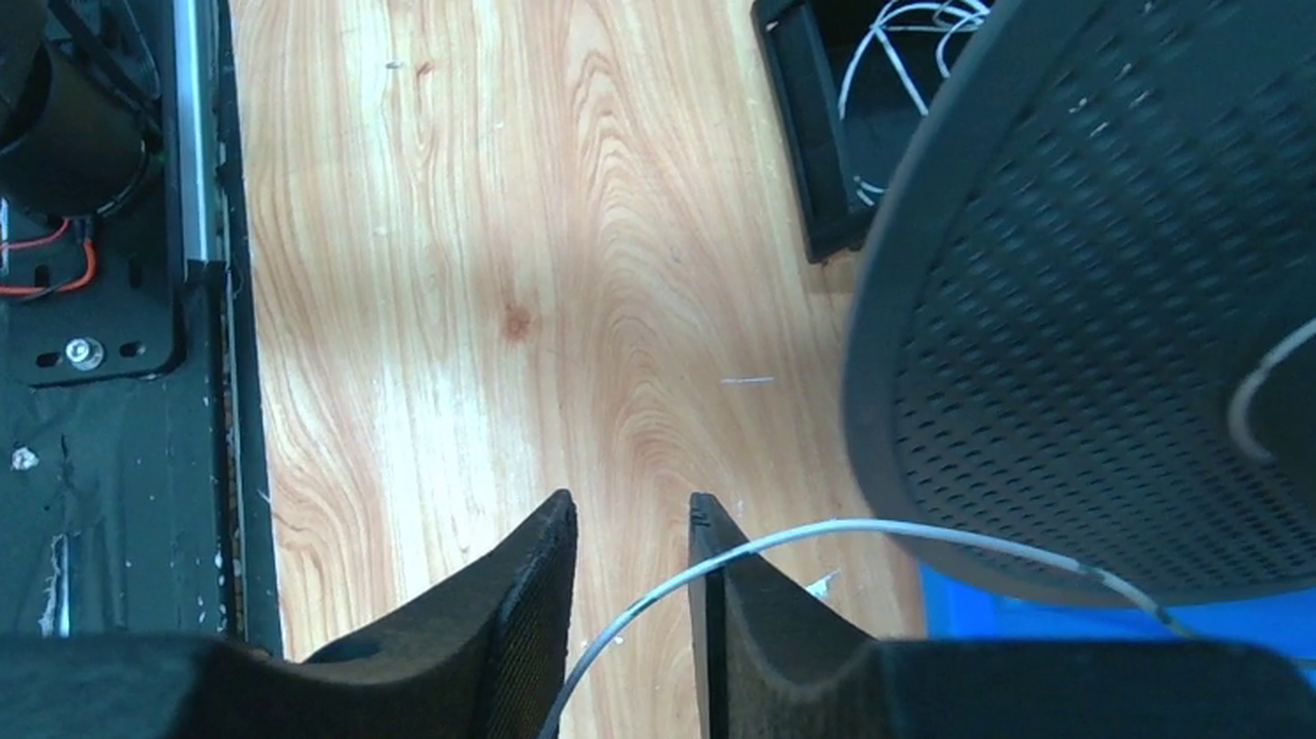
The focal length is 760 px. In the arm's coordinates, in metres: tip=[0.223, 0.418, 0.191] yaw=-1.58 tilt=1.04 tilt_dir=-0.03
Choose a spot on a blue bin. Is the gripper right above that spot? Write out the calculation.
Blue bin: pixel (1308, 623)
Spot straight below the gripper: (640, 531)
Error right in the image ~ 0.218 m
Error up in the image ~ -0.032 m
Image right, in the arm's axes = (cos(yaw), sin(yaw)) = (cos(-1.58), sin(-1.58)) = (-0.009, -1.000)
Image up, in the arm's axes = (-sin(yaw), cos(yaw)) = (1.000, -0.009)
Move = error right * image right + error up * image up = 0.218 * (-0.009, -1.000) + (-0.032) * (1.000, -0.009) = (-0.034, -0.218) m
New position = tip + move = (0.223, 0.418) + (-0.034, -0.218) = (0.189, 0.200) m
Length of the move = sqrt((-0.034)**2 + (-0.218)**2) = 0.221 m
Lined up (within 0.02 m)? 0.221 >= 0.02, so no
